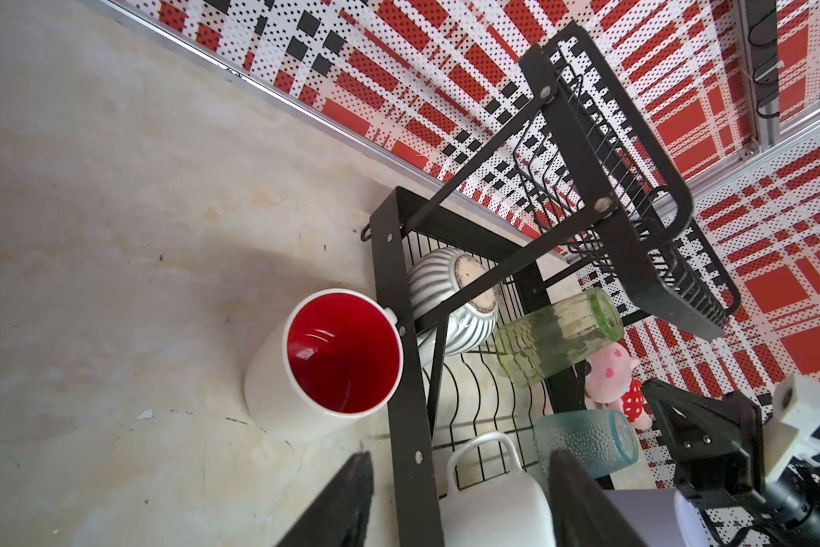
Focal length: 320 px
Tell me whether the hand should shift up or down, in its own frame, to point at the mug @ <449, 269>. Move the gripper down.
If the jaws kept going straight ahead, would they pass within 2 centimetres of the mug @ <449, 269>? no
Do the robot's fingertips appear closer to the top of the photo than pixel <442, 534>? Yes.
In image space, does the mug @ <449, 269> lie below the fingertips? No.
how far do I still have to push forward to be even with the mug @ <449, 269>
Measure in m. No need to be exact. The mug @ <449, 269>: 0.21 metres.
